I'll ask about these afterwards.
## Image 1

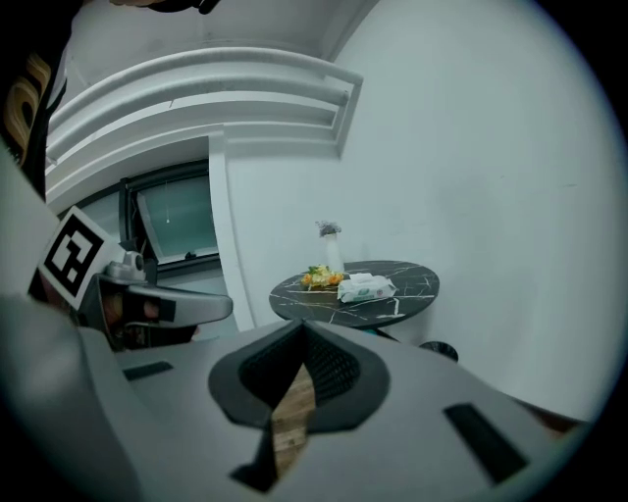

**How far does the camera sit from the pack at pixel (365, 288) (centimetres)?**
46.0 centimetres

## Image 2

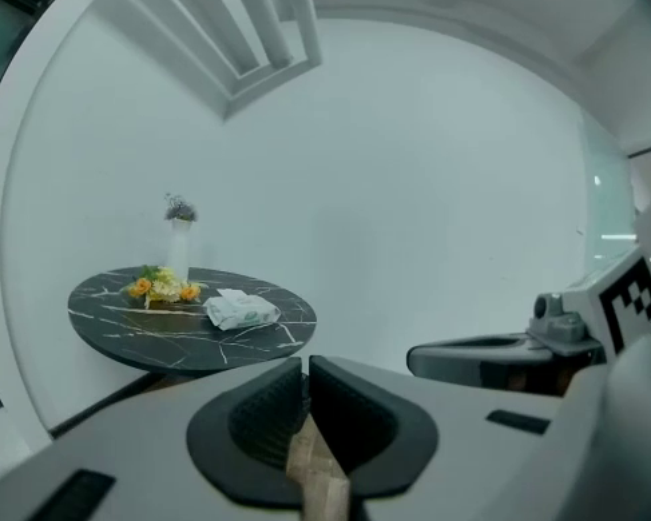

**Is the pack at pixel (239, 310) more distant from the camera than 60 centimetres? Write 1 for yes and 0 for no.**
0

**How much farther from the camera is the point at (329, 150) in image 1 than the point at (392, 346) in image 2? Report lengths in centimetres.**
21.0 centimetres

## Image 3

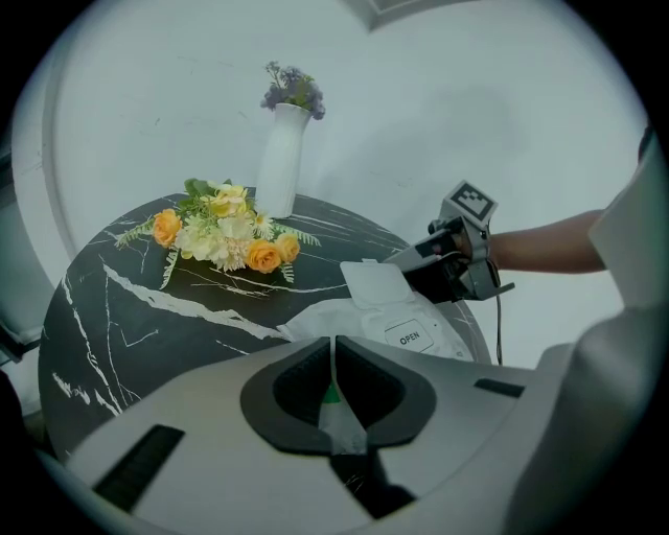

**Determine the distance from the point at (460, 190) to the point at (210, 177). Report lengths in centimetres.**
62.1 centimetres

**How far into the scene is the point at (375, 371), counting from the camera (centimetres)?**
6.8 centimetres

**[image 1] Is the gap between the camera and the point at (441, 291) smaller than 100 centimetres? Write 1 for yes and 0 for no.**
1

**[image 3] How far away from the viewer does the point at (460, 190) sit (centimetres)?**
17.6 centimetres

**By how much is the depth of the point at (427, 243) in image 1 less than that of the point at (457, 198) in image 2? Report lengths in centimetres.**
19.7 centimetres

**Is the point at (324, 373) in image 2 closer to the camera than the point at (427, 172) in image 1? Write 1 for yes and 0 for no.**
1

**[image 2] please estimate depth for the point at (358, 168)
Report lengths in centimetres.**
91.6 centimetres

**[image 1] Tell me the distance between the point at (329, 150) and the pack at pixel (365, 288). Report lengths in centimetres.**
122.0 centimetres

